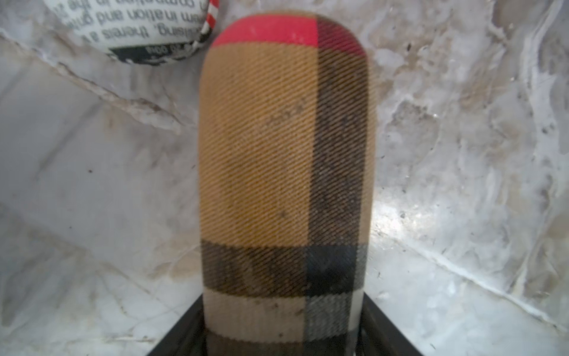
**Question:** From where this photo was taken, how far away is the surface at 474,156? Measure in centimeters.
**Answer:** ~9.2 cm.

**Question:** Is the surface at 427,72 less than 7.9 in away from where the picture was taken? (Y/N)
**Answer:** Y.

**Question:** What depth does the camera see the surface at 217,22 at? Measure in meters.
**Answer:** ~0.089 m.

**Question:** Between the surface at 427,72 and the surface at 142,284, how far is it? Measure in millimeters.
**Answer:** ~176 mm.

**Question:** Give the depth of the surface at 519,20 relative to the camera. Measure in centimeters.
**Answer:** ~8.4 cm.

